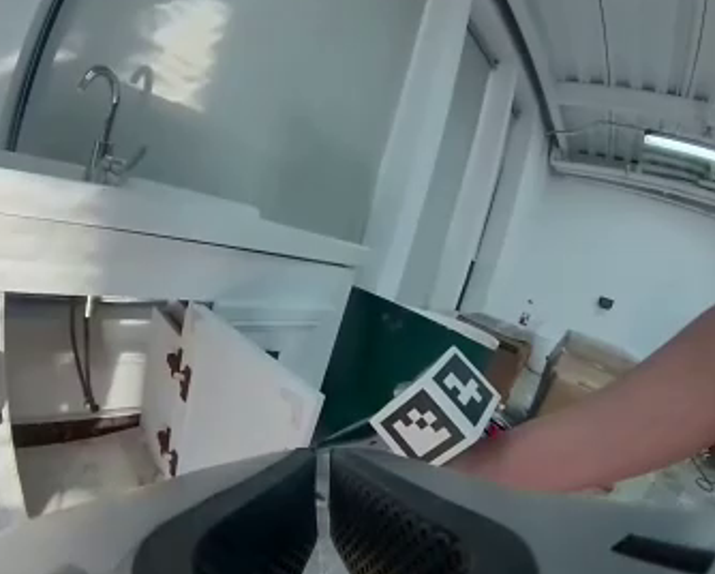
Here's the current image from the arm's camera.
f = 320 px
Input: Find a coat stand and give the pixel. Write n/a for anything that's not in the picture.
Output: n/a
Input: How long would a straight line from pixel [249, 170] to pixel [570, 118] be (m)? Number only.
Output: 3.68
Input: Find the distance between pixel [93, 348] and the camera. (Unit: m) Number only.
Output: 0.64
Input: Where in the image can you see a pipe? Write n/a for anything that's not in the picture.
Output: [84, 356]
